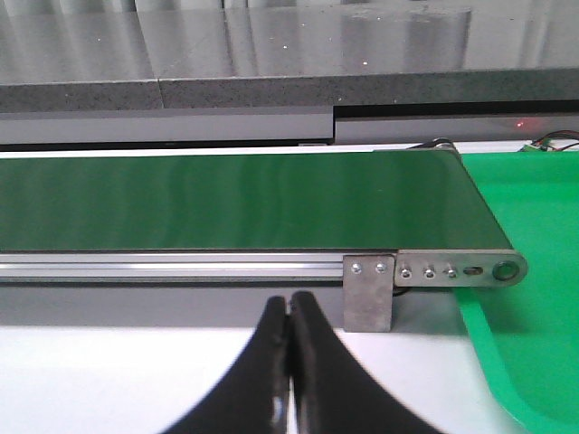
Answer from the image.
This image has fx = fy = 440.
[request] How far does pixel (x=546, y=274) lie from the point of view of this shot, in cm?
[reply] 36 cm.
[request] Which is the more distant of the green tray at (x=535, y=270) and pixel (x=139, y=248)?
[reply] The green tray at (x=535, y=270).
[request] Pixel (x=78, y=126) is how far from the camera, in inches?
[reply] 24 in.
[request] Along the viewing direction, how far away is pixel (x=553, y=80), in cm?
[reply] 52 cm.
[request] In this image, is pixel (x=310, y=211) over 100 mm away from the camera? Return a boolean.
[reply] True
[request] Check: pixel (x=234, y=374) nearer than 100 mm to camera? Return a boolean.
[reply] True
